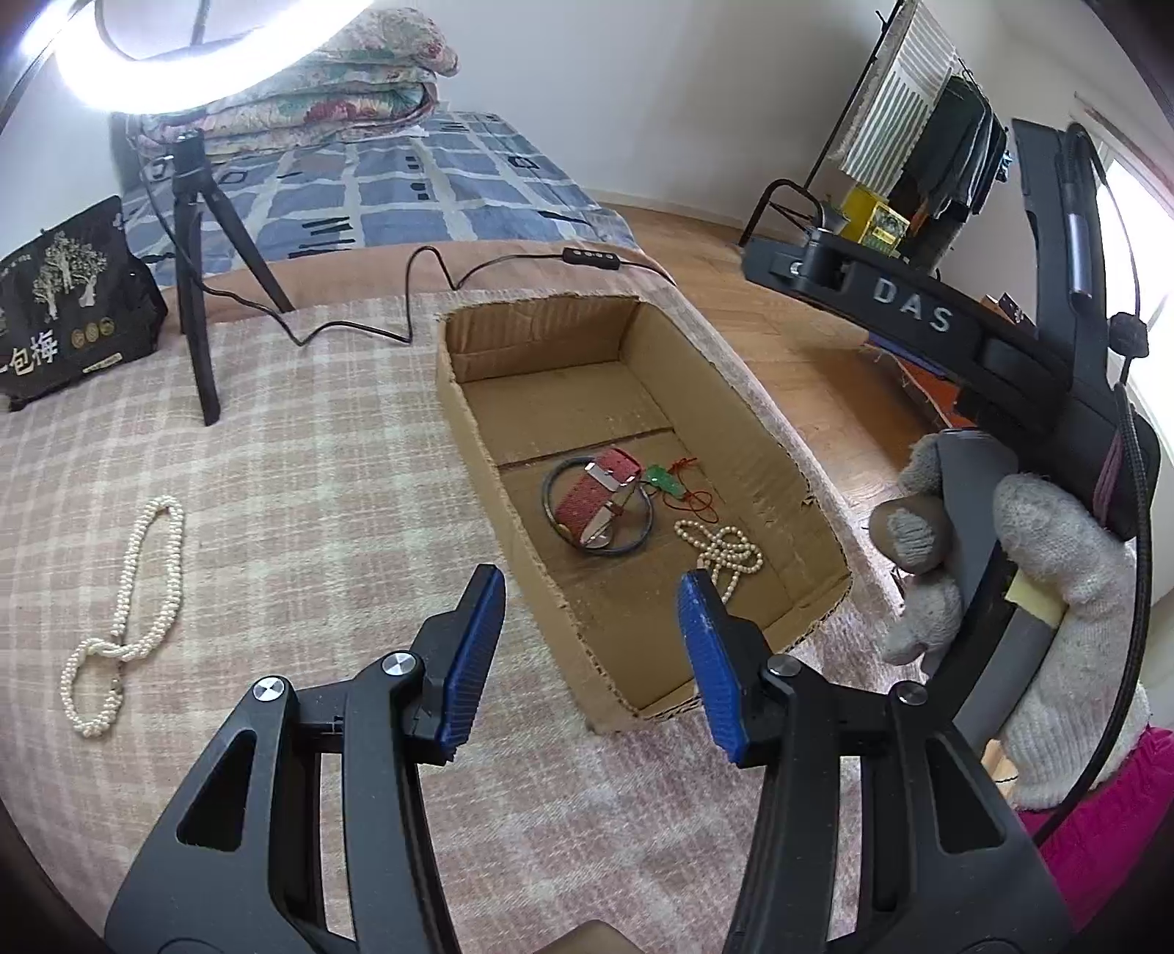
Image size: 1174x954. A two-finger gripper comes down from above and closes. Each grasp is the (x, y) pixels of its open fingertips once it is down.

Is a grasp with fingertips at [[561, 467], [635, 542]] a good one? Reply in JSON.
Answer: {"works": true}

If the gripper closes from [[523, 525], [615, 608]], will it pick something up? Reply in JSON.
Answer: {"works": false, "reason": "misses"}

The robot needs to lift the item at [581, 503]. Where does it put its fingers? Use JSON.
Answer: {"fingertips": [[561, 487], [621, 536]]}

